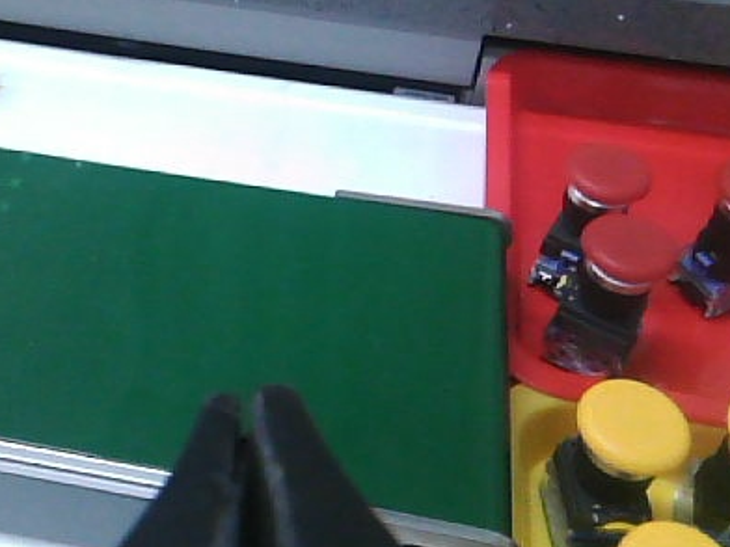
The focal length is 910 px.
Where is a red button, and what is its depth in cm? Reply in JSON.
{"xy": [608, 173], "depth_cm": 41.4}
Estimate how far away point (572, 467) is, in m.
0.352
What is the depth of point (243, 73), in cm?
60.3
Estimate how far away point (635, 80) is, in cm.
54.2
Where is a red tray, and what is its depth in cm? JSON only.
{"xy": [689, 118], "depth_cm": 54.9}
